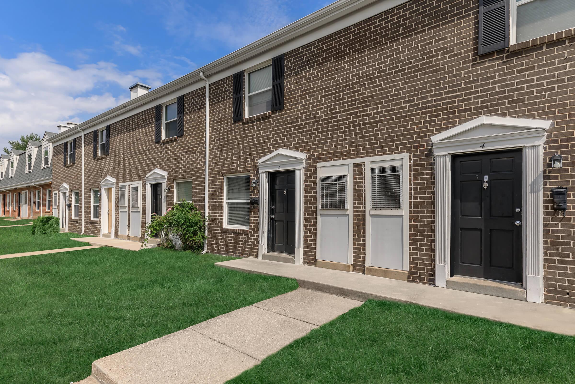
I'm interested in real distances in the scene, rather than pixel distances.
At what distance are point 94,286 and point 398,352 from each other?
5.26 metres

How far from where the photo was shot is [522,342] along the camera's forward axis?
324 centimetres

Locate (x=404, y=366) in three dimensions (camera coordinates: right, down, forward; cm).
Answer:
(107, 159, 293)

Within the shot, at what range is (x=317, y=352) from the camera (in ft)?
10.8

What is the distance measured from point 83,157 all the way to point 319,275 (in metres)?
14.6

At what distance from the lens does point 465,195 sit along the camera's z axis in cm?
515

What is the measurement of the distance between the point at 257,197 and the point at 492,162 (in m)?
5.10

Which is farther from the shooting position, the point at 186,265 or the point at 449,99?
the point at 186,265

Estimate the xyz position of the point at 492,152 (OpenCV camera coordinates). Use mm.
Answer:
(3125, -602, 4906)

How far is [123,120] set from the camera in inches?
516

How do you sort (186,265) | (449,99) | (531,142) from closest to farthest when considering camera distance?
(531,142) → (449,99) → (186,265)

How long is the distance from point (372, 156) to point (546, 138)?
2.56 m

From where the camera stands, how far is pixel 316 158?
6965 mm

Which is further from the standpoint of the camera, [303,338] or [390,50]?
[390,50]

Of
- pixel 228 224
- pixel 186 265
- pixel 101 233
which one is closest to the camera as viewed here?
pixel 186 265

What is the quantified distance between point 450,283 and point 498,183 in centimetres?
171

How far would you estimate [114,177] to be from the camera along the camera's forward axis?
13461 millimetres

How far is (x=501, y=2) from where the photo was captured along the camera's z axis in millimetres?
4832

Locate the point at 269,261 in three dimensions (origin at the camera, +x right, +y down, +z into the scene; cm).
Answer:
(-43, 165, 760)

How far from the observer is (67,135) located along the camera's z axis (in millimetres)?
16844

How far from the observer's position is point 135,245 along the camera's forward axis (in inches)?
427

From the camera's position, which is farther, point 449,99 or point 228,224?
point 228,224

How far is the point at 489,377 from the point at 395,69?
4951 mm
